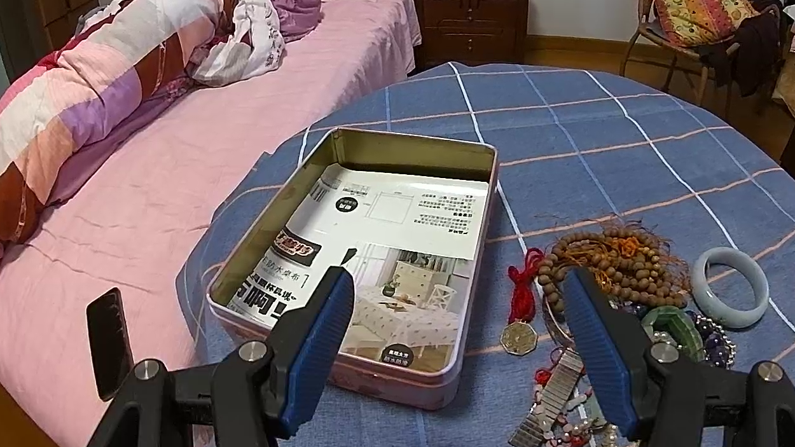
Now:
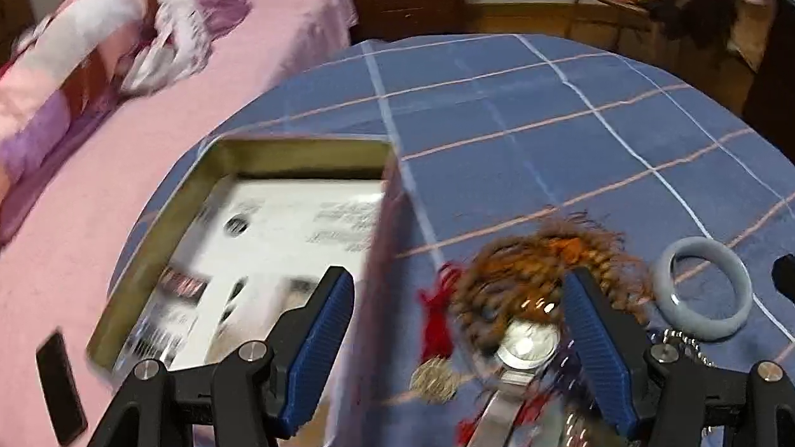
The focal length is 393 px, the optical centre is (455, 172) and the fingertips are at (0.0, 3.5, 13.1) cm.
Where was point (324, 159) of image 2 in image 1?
[427, 158]
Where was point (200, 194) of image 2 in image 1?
[314, 175]
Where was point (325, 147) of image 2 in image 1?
[434, 148]
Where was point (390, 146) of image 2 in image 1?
[494, 153]
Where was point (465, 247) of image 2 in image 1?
[544, 239]
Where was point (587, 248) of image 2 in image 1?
[641, 245]
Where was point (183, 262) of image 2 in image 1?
[295, 230]
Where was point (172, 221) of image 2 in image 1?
[290, 195]
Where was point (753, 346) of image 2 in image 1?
[766, 339]
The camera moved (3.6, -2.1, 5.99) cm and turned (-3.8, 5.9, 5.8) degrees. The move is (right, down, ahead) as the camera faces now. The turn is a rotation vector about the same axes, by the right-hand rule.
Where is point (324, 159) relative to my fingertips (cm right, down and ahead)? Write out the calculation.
In image 1: (427, 158)
Lens distortion: too large to triangulate
Depth by eye ≈ 27.1 cm
Right of the camera ≈ -9.5 cm
Down from the camera ≈ -0.9 cm
From the fingertips = (right, down, depth) - fingertips = (-9.5, -0.9, 27.1) - (0.0, 3.5, 13.1) = (-9.5, -4.4, 14.0) cm
Would closing now pinch that exact spot? no
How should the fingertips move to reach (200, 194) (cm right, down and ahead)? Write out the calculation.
In image 1: (314, 175)
Lens distortion: too large to triangulate
Depth by eye ≈ 24.0 cm
Right of the camera ≈ -18.5 cm
Down from the camera ≈ 1.6 cm
From the fingertips = (right, down, depth) - fingertips = (-18.5, 1.6, 24.0) - (0.0, 3.5, 13.1) = (-18.5, -1.9, 10.9) cm
Would closing now pinch that exact spot? no
